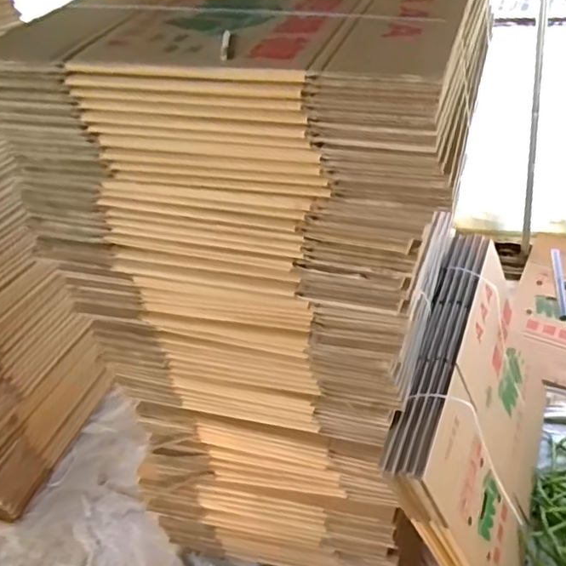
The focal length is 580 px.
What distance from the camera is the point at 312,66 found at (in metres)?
0.691

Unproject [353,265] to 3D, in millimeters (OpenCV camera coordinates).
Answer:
(101, -23, 809)

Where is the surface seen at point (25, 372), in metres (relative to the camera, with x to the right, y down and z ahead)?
(-0.639, 0.231, 1.565)

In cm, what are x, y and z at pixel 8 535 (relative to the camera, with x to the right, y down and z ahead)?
(-67.0, 62.9, 151.3)

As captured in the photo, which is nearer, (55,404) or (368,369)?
(368,369)

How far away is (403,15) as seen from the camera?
804 millimetres

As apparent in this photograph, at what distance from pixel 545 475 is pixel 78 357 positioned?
1342mm

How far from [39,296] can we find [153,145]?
888 mm

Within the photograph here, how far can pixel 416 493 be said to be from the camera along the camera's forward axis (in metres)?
1.013

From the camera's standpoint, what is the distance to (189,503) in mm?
1357

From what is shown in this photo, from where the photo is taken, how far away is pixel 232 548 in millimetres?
1398

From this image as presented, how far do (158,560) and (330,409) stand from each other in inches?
27.80

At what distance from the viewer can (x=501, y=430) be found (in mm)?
1343

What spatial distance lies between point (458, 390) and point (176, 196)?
66.7 cm

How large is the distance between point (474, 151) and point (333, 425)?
1.206 meters

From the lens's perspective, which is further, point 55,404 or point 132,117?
point 55,404

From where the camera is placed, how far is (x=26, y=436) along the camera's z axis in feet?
5.243

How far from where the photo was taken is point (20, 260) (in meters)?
1.530

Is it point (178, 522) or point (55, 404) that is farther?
point (55, 404)

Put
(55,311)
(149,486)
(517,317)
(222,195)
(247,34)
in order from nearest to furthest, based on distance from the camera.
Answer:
(247,34), (222,195), (149,486), (55,311), (517,317)

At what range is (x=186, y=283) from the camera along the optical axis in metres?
1.060

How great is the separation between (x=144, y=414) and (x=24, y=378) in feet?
1.484

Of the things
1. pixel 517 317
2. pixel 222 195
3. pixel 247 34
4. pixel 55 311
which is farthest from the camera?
pixel 517 317
